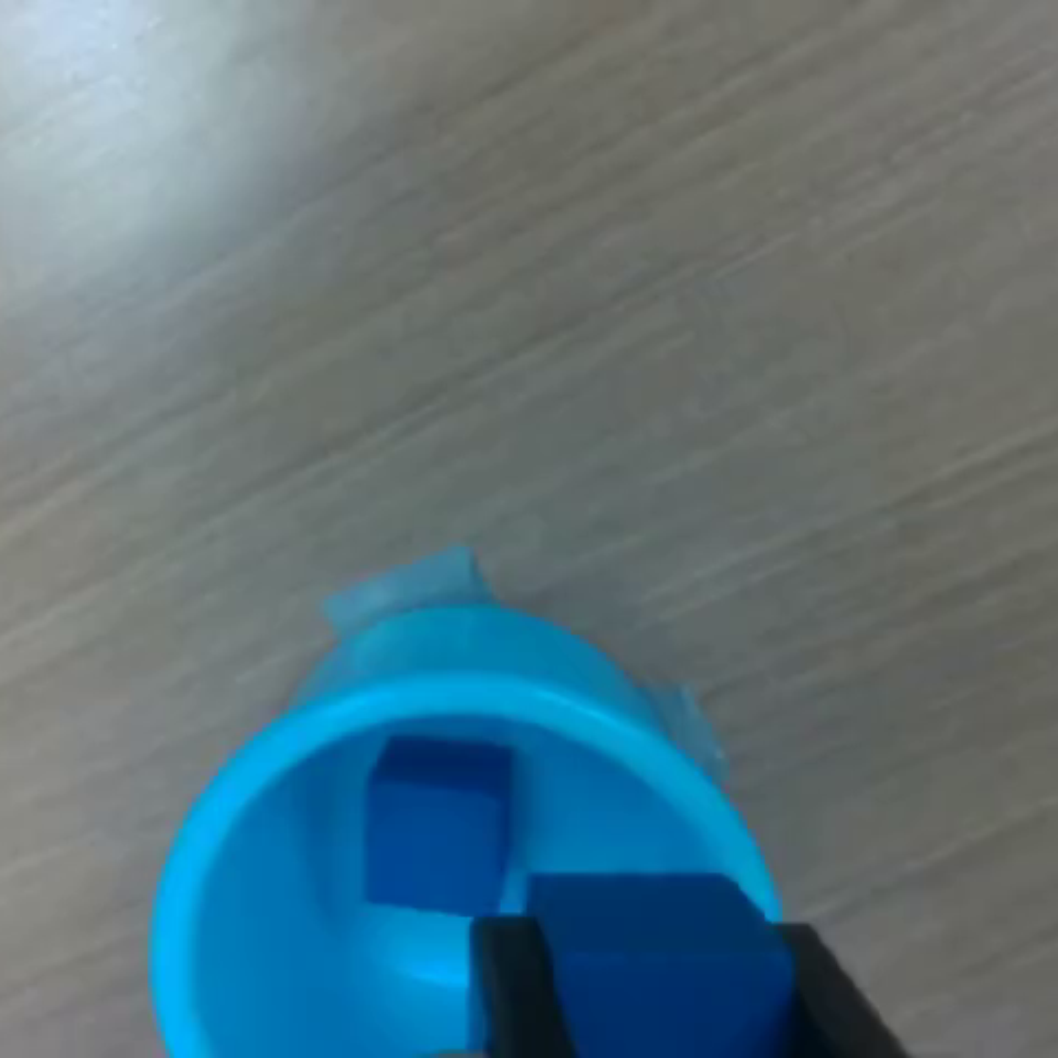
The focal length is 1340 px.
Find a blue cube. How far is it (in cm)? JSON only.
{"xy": [437, 794], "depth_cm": 24.9}
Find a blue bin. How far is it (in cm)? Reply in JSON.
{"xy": [276, 964], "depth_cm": 25.5}
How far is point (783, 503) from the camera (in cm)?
26.7
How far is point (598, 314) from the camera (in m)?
0.262
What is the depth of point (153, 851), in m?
0.294
